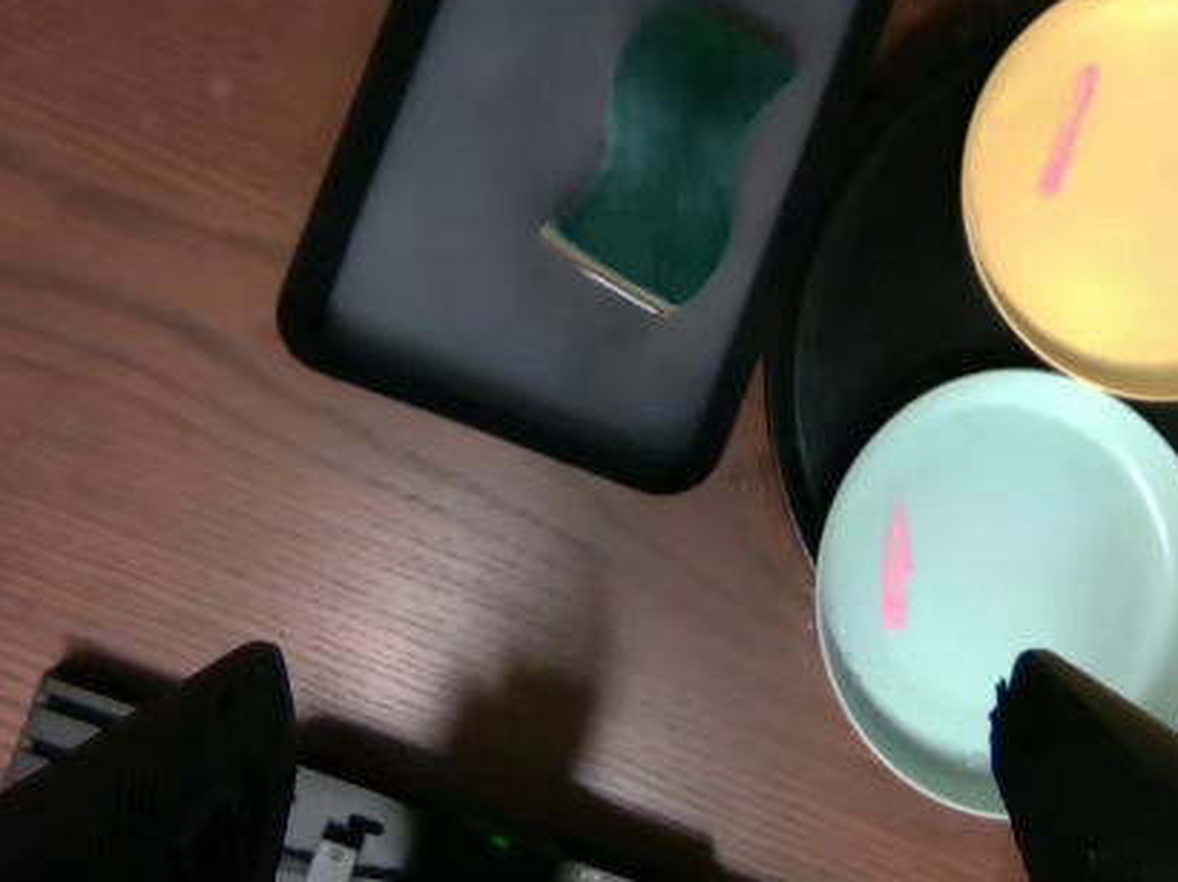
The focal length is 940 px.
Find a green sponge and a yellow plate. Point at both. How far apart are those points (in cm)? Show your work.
Green sponge: pixel (645, 234), depth ≈ 38.2 cm
Yellow plate: pixel (1167, 182), depth ≈ 41.8 cm
Gap in the image plane ≈ 23.7 cm
Depth gap = 41.8 − 38.2 = 3.6 cm
Distance = √(gap in the image plane² + depth gap²) = √(23.7² + 3.6²) = 24.0 cm
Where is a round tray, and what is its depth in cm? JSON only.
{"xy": [892, 326], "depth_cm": 41.8}
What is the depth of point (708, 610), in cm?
42.1
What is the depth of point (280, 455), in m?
0.409
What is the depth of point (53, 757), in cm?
38.9
